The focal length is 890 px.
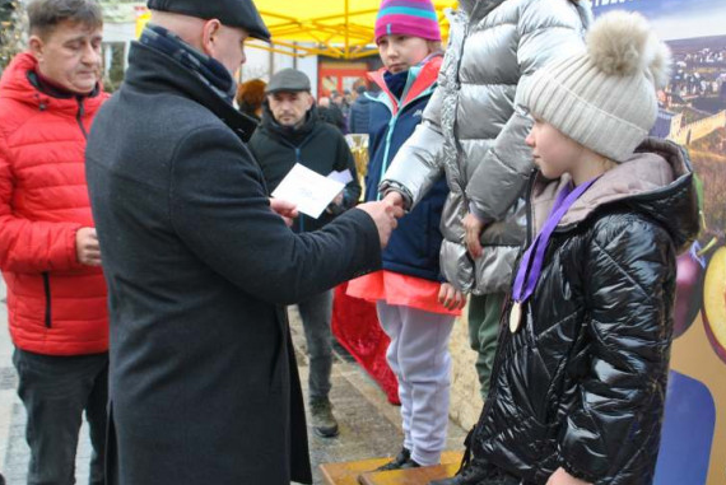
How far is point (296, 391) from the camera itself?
2281 mm

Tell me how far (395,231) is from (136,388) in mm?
1495

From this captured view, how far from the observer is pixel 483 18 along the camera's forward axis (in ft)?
8.89

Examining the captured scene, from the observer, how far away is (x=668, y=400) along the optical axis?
286 centimetres

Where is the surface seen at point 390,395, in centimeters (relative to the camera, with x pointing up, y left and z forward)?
(-93, -16, 540)

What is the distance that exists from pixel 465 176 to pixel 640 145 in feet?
2.72

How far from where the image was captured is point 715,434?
2688 mm

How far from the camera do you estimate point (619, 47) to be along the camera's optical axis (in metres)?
1.89

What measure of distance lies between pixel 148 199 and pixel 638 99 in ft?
3.55

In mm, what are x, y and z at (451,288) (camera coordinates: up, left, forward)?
(-151, -289, 2922)

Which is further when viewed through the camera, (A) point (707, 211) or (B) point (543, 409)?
(A) point (707, 211)

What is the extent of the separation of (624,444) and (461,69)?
1.33 m

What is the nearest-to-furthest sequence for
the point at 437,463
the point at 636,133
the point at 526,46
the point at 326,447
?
1. the point at 636,133
2. the point at 526,46
3. the point at 437,463
4. the point at 326,447

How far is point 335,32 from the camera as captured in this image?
9505 millimetres

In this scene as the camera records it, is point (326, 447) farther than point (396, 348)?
Yes

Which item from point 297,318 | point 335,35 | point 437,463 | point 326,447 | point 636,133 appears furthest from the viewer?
point 335,35

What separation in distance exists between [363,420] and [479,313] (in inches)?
87.2

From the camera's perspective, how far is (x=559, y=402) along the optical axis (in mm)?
1992

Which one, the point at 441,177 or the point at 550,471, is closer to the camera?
the point at 550,471

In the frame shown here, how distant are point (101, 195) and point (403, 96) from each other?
1.76 m

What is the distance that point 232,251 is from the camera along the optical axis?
6.18 feet

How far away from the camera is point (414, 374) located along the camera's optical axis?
3.30m

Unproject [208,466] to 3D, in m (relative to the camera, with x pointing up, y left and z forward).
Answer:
(-0.51, 0.36, 2.02)
